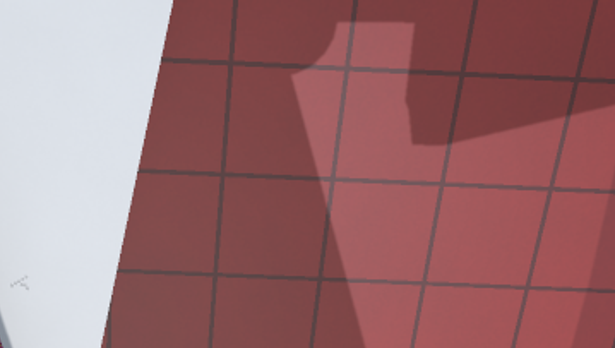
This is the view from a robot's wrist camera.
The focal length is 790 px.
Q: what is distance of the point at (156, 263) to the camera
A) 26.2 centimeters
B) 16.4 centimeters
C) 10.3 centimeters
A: B) 16.4 centimeters
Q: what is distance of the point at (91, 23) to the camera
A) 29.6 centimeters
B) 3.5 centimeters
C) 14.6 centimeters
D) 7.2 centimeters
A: C) 14.6 centimeters
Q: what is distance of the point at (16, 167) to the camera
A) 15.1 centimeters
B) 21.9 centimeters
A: A) 15.1 centimeters
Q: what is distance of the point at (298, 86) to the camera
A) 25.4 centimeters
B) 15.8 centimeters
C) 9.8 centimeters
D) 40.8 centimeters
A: B) 15.8 centimeters
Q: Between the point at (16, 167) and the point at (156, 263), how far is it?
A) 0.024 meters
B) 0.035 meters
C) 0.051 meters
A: B) 0.035 meters
